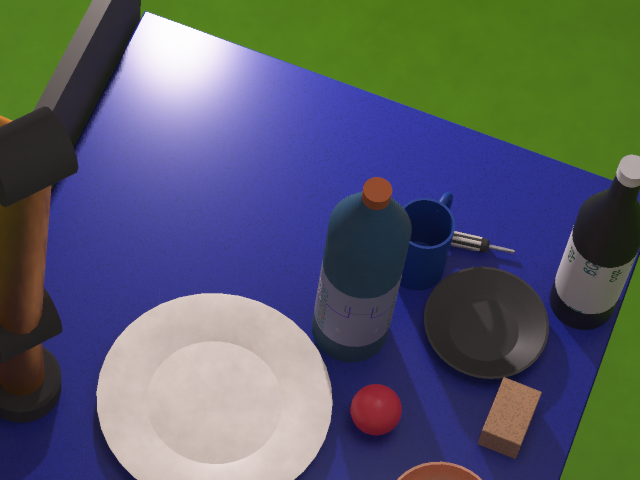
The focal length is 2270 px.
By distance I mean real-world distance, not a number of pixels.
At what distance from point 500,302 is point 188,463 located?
414 millimetres

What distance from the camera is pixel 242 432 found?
2517mm

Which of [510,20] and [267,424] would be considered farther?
[510,20]

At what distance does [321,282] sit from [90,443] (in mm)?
311

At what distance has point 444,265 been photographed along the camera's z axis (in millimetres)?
2610

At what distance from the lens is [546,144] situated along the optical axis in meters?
3.777

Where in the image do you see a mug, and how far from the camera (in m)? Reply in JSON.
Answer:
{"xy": [428, 241], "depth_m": 2.648}

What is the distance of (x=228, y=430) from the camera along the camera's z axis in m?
2.517

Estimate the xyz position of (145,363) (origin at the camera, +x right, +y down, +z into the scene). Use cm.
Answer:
(-19.5, 13.8, 254.4)

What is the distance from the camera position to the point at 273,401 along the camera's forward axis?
8.329 feet

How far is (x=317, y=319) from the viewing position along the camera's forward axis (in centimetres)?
254.4

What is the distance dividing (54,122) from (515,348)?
2.552 ft

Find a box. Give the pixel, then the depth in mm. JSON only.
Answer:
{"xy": [509, 418], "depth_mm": 2514}

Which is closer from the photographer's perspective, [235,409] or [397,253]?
[397,253]

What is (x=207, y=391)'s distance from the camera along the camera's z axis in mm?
2538

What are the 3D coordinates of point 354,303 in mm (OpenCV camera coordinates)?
(37, 69, 2451)

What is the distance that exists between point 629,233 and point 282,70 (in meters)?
0.532

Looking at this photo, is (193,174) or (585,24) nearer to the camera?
(193,174)

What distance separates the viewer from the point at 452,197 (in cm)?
260.9
